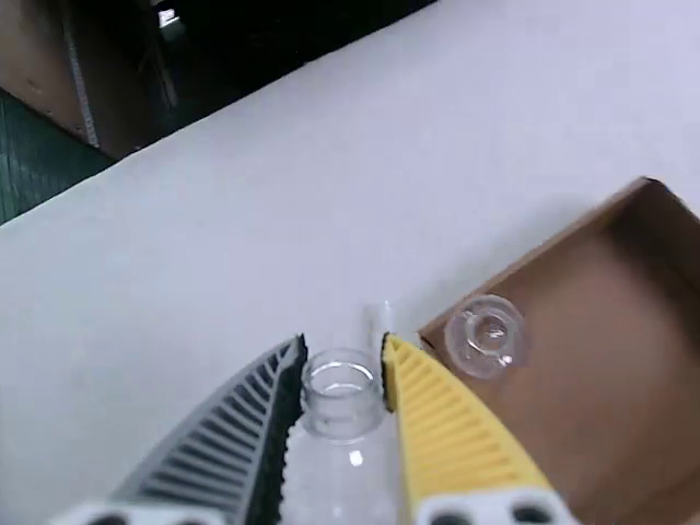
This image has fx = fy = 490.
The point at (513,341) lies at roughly 306 millimetres from the camera.
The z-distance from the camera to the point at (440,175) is 352 millimetres.
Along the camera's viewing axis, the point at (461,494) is 81 millimetres out.
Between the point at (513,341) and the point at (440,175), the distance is 126 millimetres.
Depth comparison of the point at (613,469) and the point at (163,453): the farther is the point at (613,469).
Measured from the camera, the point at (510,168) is 341 millimetres away.
